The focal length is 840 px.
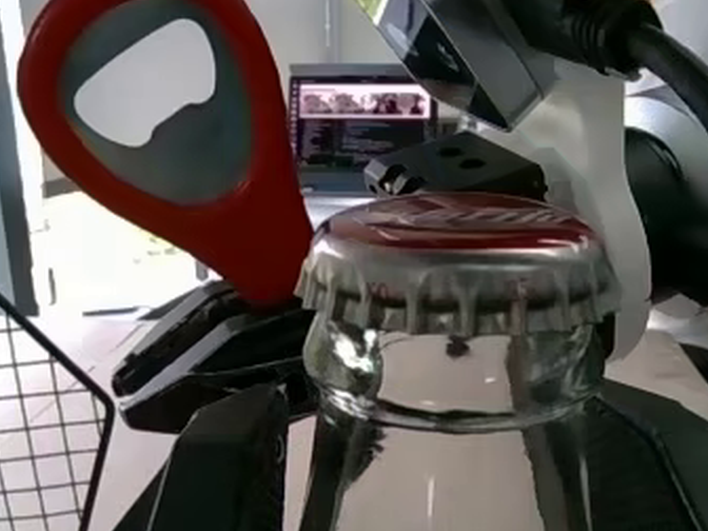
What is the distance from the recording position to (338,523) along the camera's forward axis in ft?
0.28

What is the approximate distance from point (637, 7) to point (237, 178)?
7.4 centimetres

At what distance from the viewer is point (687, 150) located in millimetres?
217

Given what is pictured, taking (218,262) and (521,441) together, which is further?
(218,262)

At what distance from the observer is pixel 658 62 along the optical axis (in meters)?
0.14

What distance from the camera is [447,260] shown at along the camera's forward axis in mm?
80

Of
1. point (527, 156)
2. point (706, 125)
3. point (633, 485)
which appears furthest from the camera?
point (527, 156)

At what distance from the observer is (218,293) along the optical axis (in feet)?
0.58

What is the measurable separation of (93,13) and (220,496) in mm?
89

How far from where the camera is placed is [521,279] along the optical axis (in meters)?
0.08

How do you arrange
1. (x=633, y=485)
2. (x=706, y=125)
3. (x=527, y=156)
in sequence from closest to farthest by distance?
(x=633, y=485)
(x=706, y=125)
(x=527, y=156)

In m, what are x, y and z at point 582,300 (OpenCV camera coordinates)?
(0.021, 0.003, 0.079)

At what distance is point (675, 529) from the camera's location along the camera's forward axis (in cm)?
6.9

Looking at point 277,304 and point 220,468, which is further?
point 277,304

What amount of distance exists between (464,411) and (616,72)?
0.295 ft

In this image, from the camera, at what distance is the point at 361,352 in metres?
0.08

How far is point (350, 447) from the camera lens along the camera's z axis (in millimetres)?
85

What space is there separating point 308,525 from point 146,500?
0.02m

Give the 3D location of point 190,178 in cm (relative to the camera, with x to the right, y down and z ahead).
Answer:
(-3.0, -1.6, 15.5)

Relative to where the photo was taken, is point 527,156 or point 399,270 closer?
point 399,270

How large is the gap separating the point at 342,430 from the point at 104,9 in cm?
8.5

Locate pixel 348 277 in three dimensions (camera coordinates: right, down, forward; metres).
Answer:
(-0.001, 0.001, 0.084)
